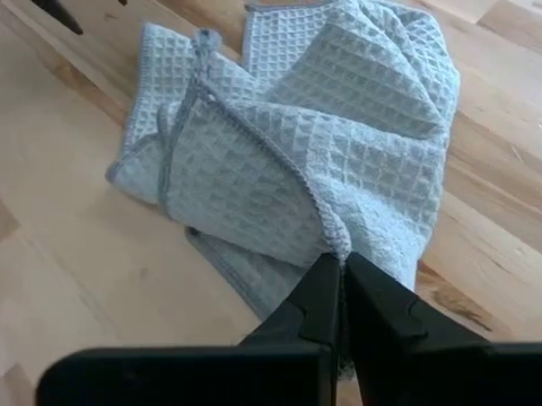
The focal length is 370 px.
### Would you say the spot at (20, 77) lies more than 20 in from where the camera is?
no

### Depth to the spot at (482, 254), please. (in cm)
roughly 18.5 cm

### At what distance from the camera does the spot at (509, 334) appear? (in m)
roughly 0.167 m

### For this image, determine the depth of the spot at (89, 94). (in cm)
roughly 27.9 cm

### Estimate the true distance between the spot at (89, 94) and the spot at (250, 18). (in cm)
roughly 13.1 cm

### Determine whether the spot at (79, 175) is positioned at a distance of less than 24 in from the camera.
yes

